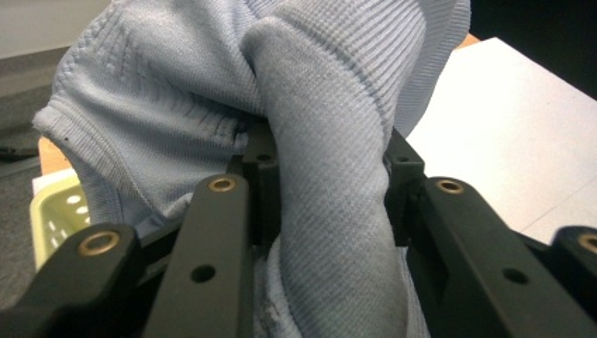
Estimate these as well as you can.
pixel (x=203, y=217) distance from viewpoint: 0.067 m
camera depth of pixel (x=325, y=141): 0.075 m
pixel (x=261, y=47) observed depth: 0.086 m
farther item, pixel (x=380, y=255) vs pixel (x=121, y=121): Pixel (x=121, y=121)
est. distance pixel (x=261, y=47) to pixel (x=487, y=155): 0.423 m
